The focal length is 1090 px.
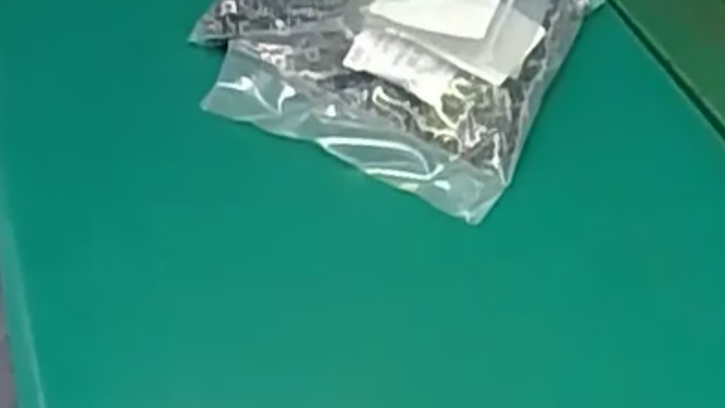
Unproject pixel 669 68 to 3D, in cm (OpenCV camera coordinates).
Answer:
(14.1, -6.2, 50.8)

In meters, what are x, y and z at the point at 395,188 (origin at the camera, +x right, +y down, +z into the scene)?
(0.013, -0.006, 0.440)

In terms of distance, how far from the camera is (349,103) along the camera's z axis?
456 mm

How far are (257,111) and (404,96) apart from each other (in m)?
0.062

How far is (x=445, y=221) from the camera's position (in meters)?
0.428

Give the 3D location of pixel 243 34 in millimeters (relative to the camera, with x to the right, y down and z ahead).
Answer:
(-52, -74, 475)

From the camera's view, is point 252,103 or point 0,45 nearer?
point 252,103

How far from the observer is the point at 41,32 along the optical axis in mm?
1174

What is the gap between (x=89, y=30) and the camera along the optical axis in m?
1.139

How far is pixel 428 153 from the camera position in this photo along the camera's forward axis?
17.54 inches

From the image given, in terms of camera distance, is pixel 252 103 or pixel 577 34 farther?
pixel 577 34

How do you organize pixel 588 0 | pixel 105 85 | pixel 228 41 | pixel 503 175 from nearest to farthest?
pixel 503 175 → pixel 228 41 → pixel 588 0 → pixel 105 85

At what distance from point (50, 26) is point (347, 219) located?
2.694ft

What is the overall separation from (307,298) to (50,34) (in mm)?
827

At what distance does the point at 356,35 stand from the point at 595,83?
11.3 cm

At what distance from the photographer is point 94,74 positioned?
46.28 inches

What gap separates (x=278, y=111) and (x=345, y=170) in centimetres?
4.0

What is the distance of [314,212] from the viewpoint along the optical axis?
44.9 cm

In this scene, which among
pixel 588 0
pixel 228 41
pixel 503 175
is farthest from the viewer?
pixel 588 0

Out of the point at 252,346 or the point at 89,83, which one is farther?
the point at 89,83

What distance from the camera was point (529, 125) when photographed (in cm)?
45.8

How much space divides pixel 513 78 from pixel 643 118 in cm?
6.2

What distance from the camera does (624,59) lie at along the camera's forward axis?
0.507 meters
